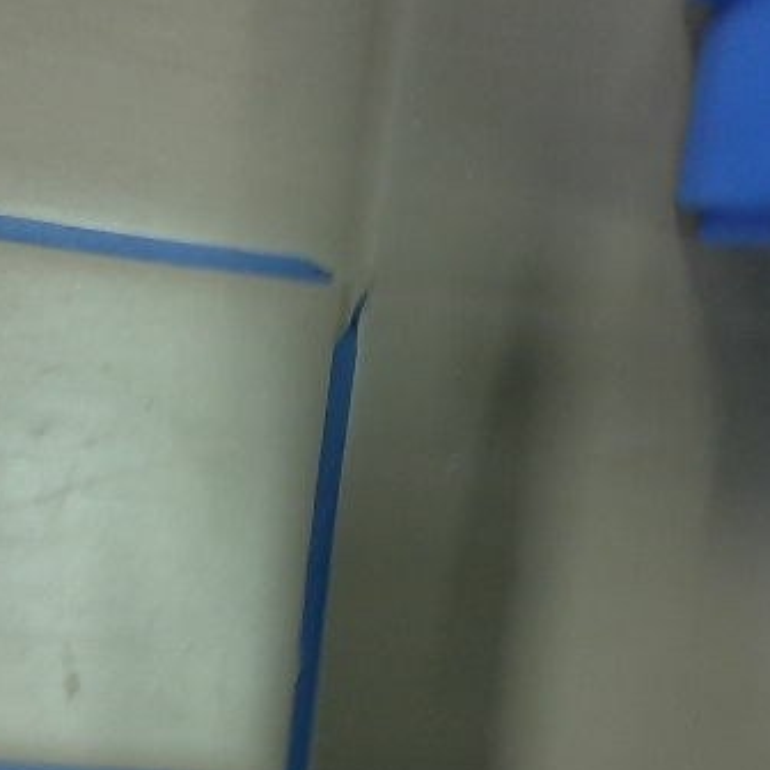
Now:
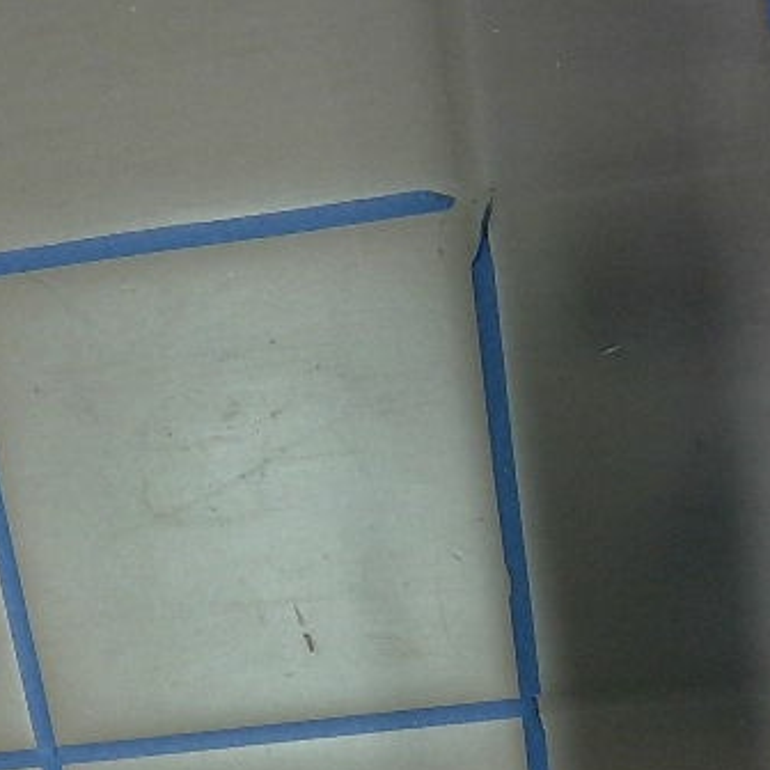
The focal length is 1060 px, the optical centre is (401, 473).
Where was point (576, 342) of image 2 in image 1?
[420, 447]
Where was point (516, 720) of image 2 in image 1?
out of view
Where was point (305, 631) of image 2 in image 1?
[70, 673]
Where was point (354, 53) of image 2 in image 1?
[267, 97]
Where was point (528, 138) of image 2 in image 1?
[422, 235]
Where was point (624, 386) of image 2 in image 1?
[456, 501]
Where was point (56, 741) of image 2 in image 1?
out of view
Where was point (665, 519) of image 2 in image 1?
[464, 638]
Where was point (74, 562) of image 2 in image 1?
out of view
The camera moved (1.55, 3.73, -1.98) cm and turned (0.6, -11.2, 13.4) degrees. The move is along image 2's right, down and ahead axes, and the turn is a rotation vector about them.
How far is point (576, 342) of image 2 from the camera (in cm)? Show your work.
Match in image 1: (420, 447)
Lens distortion: small
Without the rotation = (420, 447) rotated by (-0.6, 11.2, -13.4) degrees = (623, 429)
Disparity in y = 429 − 342 = 87 px
Pixels from centre = 429 − 473 = -44 px
Depth = (focal length × move down − pixels from centre × move ahead) ÷ disparity = (1060 × 3.73 − (-44) × (-1.98)) ÷ 87 = (3953.8 − 87.12) ÷ 87 = 3866.68 ÷ 87 = 44.4 cm
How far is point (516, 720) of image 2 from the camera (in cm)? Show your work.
Match in image 1: out of view, so can't triangulate
Depth ≈ 48.1 cm
